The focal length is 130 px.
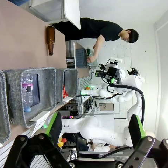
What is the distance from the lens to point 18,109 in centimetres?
41.1

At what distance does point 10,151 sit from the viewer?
0.256 feet

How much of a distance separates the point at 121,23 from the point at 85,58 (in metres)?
2.53

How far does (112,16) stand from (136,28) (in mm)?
972

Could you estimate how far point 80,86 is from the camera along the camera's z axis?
85.05 inches

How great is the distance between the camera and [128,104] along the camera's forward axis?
3922mm

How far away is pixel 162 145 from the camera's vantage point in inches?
3.23

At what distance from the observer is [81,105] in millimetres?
2130

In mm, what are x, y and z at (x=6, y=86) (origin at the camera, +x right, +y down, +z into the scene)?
(-290, 7, 414)

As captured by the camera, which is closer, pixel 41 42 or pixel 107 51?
pixel 41 42

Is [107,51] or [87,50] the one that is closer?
[87,50]

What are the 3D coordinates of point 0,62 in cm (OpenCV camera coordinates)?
(-32.4, -8.5, 41.1)

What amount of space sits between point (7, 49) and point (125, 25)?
3974 millimetres

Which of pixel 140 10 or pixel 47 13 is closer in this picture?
pixel 47 13

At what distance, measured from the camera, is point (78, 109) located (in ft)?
7.03

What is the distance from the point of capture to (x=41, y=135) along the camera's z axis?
3.93 inches

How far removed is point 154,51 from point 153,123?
8.051ft

